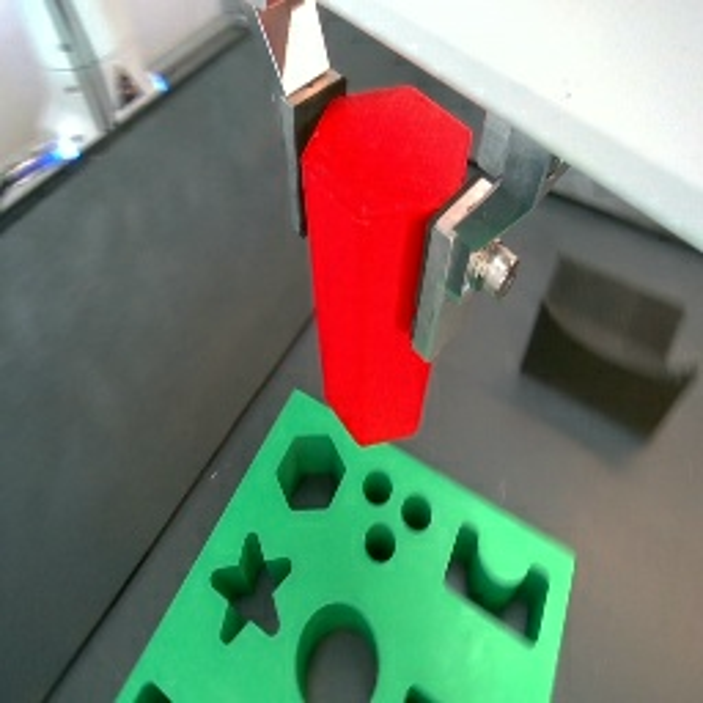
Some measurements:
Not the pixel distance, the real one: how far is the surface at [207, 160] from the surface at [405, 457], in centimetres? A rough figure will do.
Close to 28 centimetres.
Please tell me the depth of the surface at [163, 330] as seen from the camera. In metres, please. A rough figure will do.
Its depth is about 0.37 metres.
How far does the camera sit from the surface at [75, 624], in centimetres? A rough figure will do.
It's 32 centimetres away.
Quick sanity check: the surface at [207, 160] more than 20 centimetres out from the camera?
yes
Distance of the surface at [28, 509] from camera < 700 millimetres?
yes
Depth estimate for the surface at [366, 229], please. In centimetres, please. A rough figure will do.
That's 11 centimetres.
